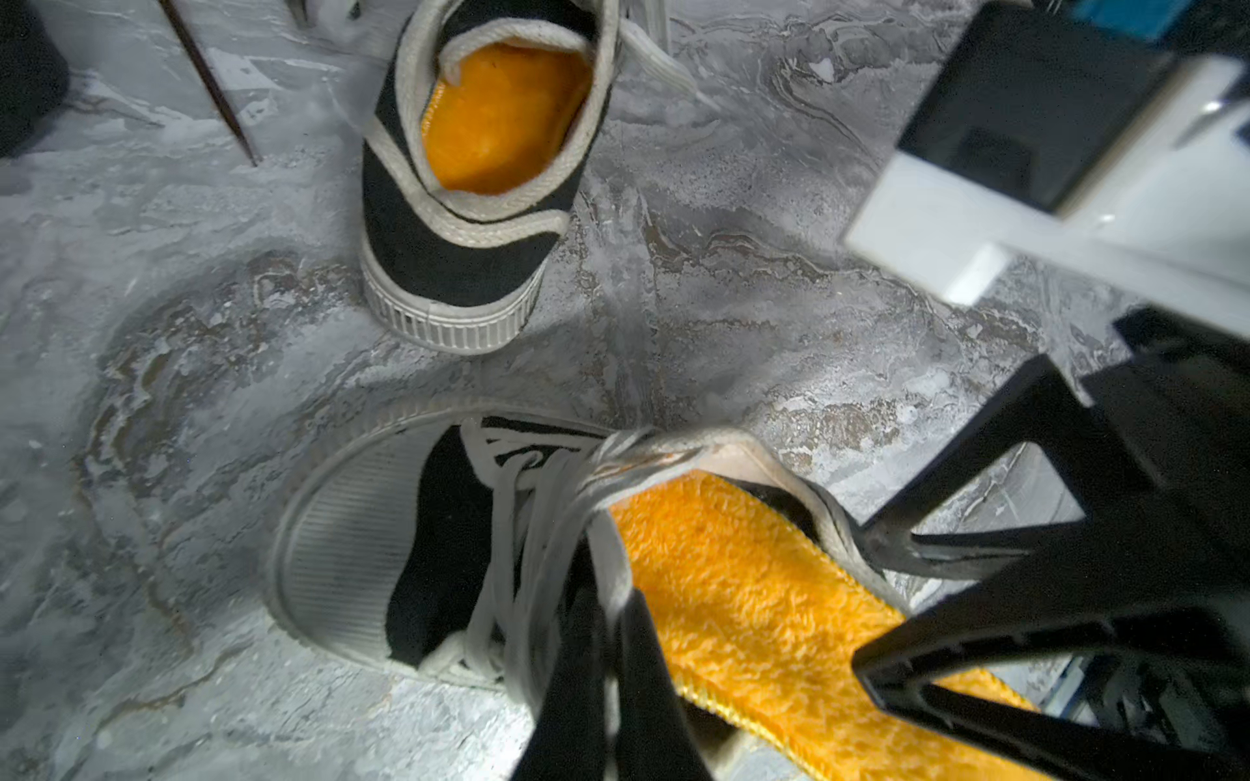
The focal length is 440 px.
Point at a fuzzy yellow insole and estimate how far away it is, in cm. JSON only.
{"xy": [765, 619], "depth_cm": 13.5}
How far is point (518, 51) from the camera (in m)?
0.174
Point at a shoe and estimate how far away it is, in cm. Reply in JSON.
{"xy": [484, 123], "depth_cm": 17.5}
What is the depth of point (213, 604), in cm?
16.3
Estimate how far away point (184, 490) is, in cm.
16.7
